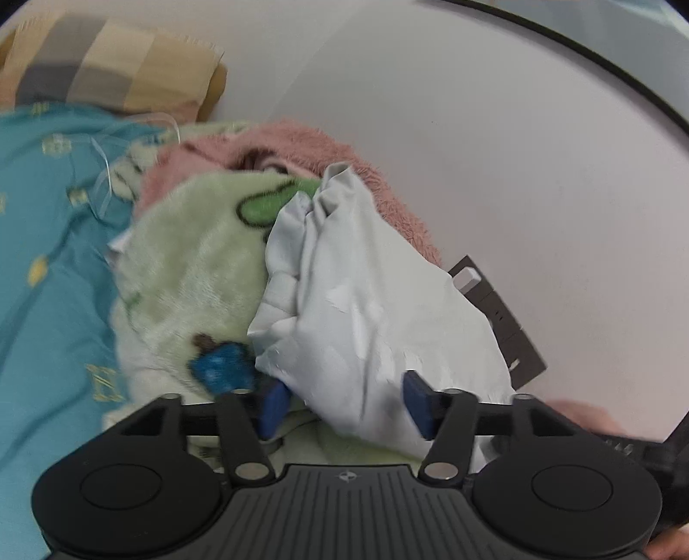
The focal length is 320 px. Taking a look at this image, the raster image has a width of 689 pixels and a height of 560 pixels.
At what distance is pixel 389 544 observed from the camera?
39 millimetres

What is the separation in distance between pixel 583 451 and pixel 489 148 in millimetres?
670

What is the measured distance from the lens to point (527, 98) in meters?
0.525

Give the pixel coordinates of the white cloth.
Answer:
(366, 301)

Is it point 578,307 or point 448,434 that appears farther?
point 578,307

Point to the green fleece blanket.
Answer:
[185,275]

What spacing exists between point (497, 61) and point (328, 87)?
1.954 ft

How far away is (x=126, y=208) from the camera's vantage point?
466 millimetres

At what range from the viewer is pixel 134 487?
4.4cm

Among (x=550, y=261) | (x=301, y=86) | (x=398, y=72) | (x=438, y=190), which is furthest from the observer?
(x=301, y=86)

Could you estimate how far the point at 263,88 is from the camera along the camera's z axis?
1.067 meters

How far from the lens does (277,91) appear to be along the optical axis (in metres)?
1.111

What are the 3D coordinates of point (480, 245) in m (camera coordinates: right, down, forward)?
(0.269, -0.072, 0.598)

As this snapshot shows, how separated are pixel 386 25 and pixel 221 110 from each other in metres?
0.659

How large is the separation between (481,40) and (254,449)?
2.978 feet

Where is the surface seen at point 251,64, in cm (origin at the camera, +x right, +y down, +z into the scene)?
(-33.8, -79.6, 96.0)

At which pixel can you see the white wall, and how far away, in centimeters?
(496, 150), 57.8 centimeters

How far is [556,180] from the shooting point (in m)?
0.493

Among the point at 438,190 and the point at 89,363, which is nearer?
the point at 89,363

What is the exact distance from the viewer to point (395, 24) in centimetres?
78.4
